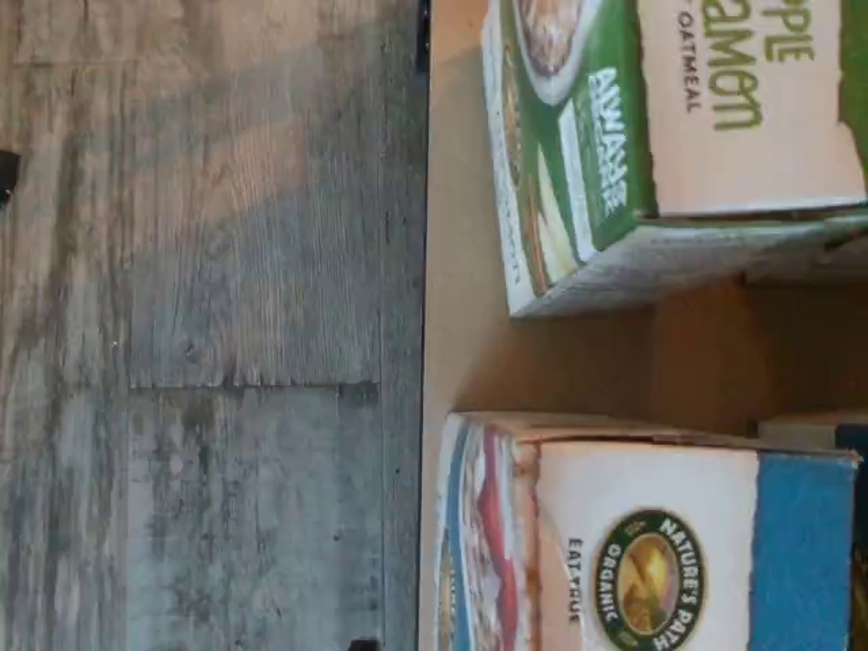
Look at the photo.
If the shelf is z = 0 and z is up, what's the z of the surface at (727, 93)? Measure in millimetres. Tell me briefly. Measured up from the shelf, the surface at (727, 93) is at 201 millimeters.
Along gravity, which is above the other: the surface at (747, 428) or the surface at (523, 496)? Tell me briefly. The one that's higher is the surface at (523, 496).
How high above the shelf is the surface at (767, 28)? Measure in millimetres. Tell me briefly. Measured up from the shelf, the surface at (767, 28) is at 201 millimeters.
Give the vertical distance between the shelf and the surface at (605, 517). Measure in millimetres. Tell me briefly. The surface at (605, 517) is 198 millimeters above the shelf.
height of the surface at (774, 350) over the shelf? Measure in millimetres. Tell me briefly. Relative to the shelf, the height of the surface at (774, 350) is 0 millimeters.
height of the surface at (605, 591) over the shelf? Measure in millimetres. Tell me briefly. Measured up from the shelf, the surface at (605, 591) is at 197 millimeters.
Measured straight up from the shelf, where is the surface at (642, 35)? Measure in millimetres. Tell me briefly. Relative to the shelf, the height of the surface at (642, 35) is 202 millimeters.
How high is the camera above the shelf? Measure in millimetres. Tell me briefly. The camera is 356 millimeters above the shelf.
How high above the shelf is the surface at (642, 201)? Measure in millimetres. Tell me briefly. Measured up from the shelf, the surface at (642, 201) is at 202 millimeters.
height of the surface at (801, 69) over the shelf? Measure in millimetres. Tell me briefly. Relative to the shelf, the height of the surface at (801, 69) is 200 millimeters.
